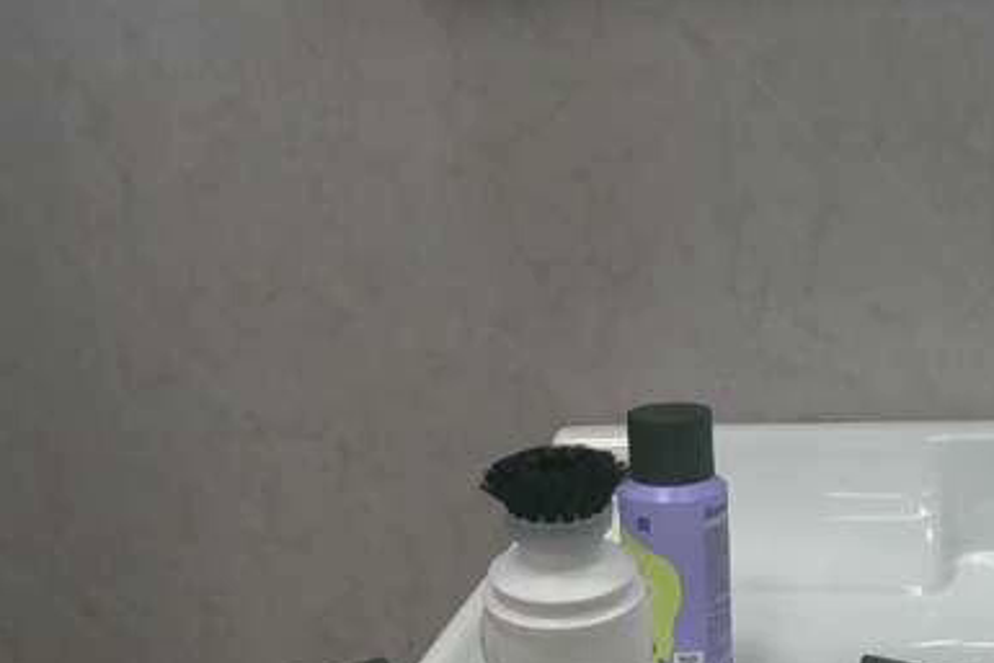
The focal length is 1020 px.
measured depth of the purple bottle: 39 centimetres
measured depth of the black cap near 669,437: 39 centimetres
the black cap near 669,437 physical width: 3 centimetres
